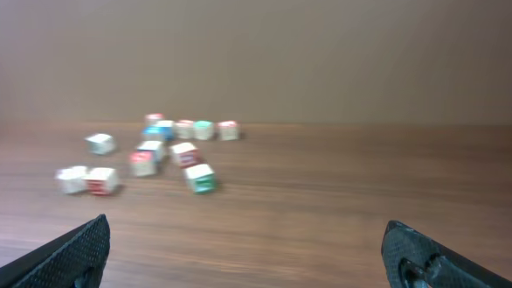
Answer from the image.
A robot computes the horizontal offset from the soccer-ball cube at <183, 151> to the cat cube at <102, 179> in image pixels, with x increasing rightward. Is that offset positive or negative?
negative
Suppose a calibration error shifted a marker from the cat cube at <102, 179> to the soccer-ball cube at <183, 151>. In which direction is the shift, right or left?
right
